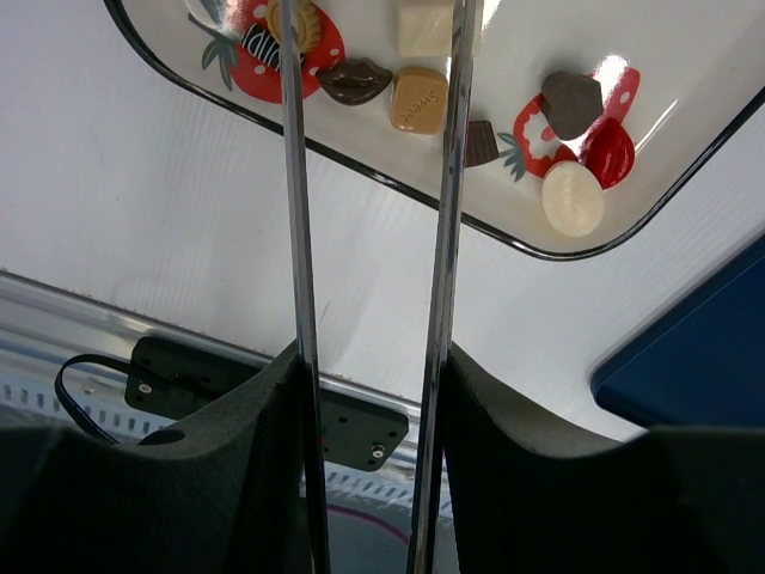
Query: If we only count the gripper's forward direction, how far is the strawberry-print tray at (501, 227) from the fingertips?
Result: ~3.8 inches
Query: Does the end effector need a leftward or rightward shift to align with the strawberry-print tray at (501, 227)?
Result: Right
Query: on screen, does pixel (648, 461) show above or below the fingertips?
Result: Below
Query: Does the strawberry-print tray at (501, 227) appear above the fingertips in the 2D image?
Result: Yes
